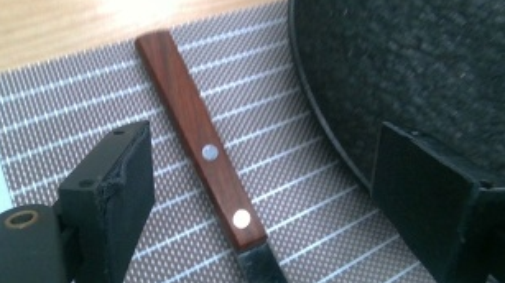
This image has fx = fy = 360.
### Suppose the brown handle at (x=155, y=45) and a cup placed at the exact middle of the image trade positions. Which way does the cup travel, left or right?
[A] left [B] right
[A] left

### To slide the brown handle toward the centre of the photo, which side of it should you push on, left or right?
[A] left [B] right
[A] left

